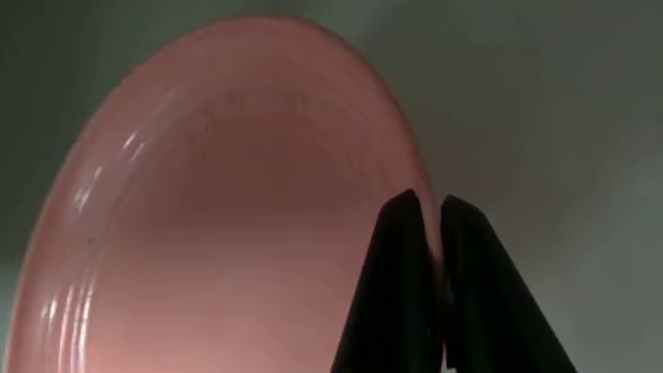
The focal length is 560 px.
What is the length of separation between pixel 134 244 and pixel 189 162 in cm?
3.7

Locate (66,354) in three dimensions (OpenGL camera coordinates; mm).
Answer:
(-94, -60, -207)

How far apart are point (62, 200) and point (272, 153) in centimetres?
9.0

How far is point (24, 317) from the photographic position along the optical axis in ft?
0.693

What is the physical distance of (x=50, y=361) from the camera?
20.8 cm

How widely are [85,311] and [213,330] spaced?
0.182ft

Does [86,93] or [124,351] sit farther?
[86,93]

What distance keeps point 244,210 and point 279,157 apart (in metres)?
0.021

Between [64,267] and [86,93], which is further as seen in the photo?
[86,93]

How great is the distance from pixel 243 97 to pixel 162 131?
38 mm

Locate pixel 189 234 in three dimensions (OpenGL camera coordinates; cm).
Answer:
(-4.6, -1.6, -18.9)

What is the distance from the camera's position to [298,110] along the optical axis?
16.3cm

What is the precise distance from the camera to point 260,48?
16.7cm

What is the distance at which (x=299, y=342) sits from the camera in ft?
0.528

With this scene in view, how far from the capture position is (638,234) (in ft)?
0.624

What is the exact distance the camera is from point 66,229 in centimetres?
21.1

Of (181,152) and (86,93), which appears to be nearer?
(181,152)

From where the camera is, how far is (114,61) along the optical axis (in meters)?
0.305

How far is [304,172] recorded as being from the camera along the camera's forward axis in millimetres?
163

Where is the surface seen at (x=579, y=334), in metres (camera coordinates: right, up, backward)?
(0.087, -0.052, -0.185)

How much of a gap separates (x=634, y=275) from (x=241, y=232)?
0.135 m
